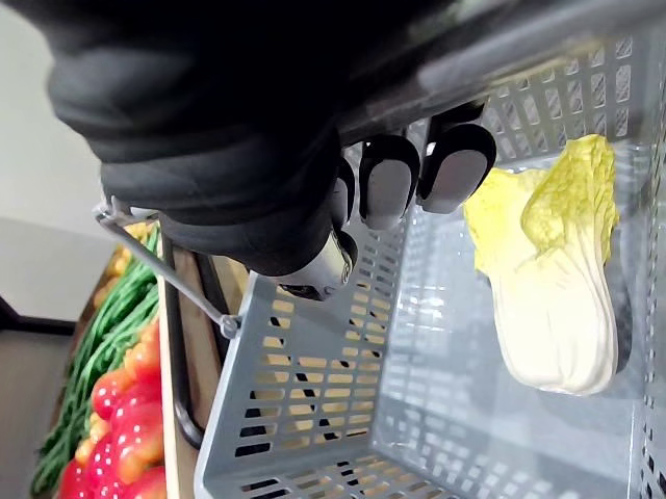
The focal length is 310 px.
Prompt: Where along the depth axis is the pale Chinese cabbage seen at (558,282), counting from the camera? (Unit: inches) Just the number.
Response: 8.1

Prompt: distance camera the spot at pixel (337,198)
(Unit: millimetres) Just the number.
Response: 105

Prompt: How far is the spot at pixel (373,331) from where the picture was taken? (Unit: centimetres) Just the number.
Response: 32.2

